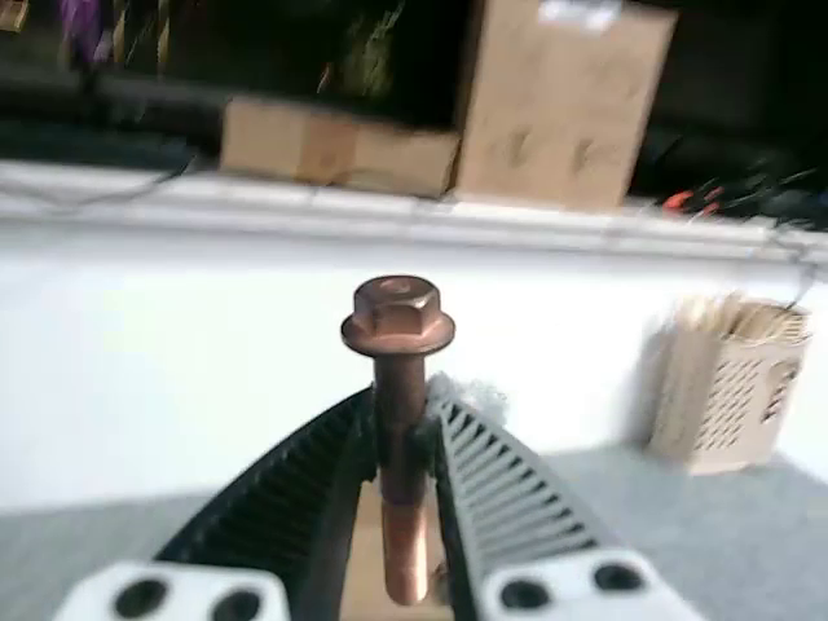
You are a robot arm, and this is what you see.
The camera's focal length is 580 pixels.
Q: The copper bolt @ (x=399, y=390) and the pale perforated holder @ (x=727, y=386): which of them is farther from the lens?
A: the pale perforated holder
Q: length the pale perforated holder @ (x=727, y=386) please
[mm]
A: about 191 millimetres
